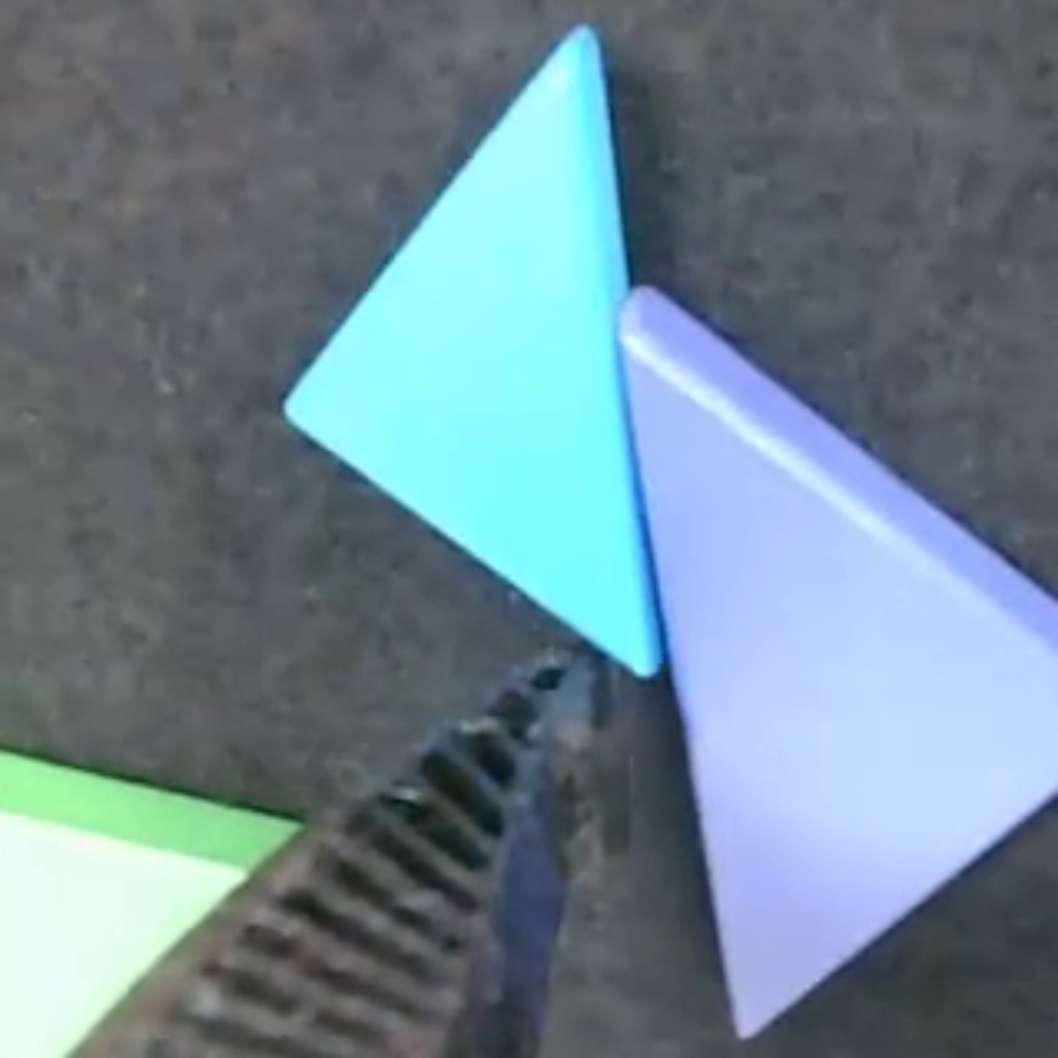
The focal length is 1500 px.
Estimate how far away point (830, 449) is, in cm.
11.2
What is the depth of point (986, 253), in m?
0.105
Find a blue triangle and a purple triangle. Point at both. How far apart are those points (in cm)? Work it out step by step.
Blue triangle: pixel (462, 386), depth ~ 11.1 cm
Purple triangle: pixel (890, 694), depth ~ 11.7 cm
Difference across the image ~ 4.0 cm
Depth difference = 11.7 - 11.1 = 0.6 cm
Distance = sqrt(difference across the image**2 + depth difference**2) = sqrt(4.0**2 + 0.6**2) = 4.0 cm
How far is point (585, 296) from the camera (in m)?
0.106
